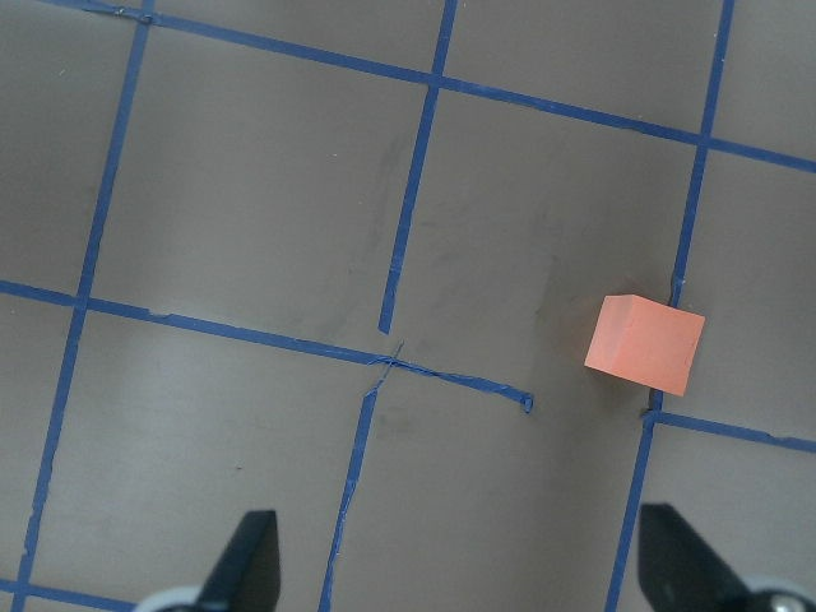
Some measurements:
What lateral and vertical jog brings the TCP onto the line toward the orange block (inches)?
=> Right by 6.3 in and up by 0.1 in
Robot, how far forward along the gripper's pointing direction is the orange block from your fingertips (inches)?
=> About 11.2 in
